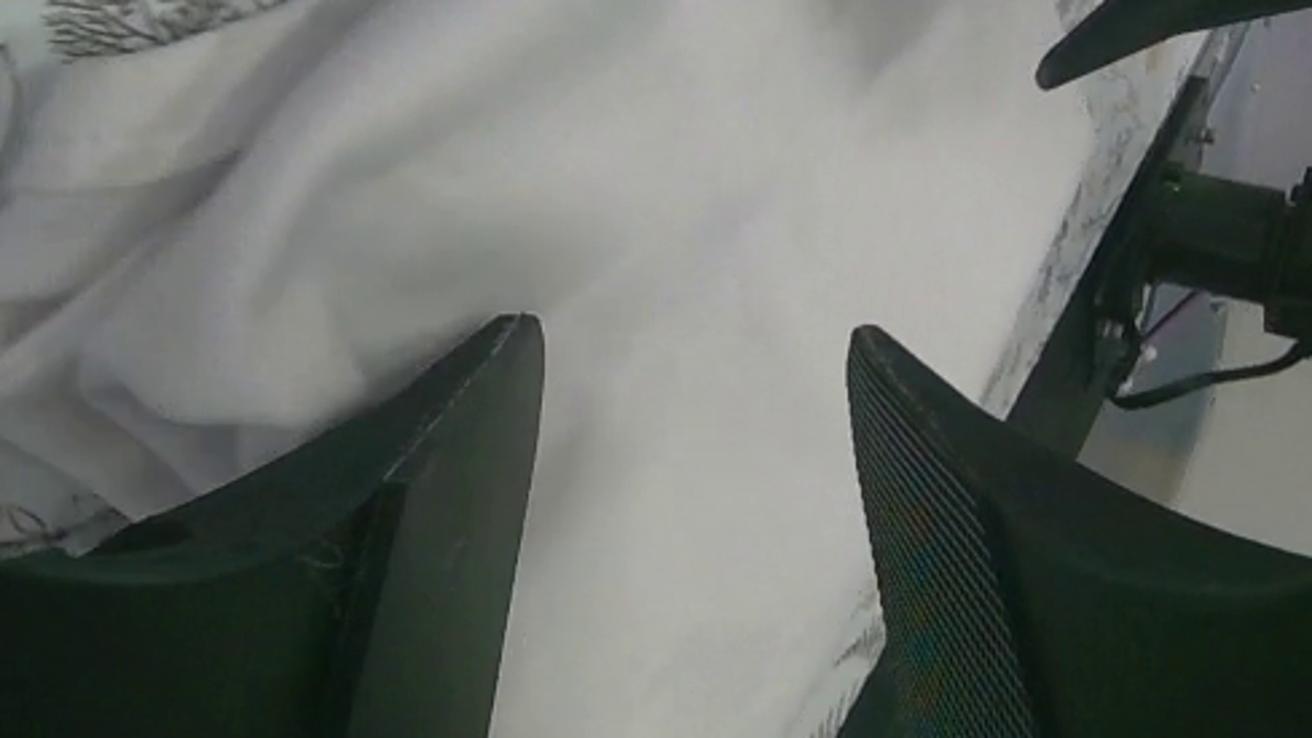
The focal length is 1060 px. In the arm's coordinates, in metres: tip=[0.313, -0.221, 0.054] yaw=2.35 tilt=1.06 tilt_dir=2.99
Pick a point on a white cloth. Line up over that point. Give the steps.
White cloth: pixel (696, 103)
Spot straight below the gripper: (547, 298)
Error right in the picture ~ 0.039 m
Error up in the picture ~ 0.024 m
Picture right, in the arm's axes = (cos(yaw), sin(yaw)) = (cos(2.35), sin(2.35)) = (-0.703, 0.711)
Picture up, in the arm's axes = (-sin(yaw), cos(yaw)) = (-0.711, -0.703)
Move = error right * picture right + error up * picture up = 0.039 * (-0.703, 0.711) + 0.024 * (-0.711, -0.703) = (-0.044, 0.011) m
Goal = tip + move = (0.313, -0.221) + (-0.044, 0.011) = (0.269, -0.210) m
Length of the move = sqrt((-0.044)**2 + 0.011**2) = 0.045 m
Already lined up (within 0.02 m)? 0.045 >= 0.02, so no
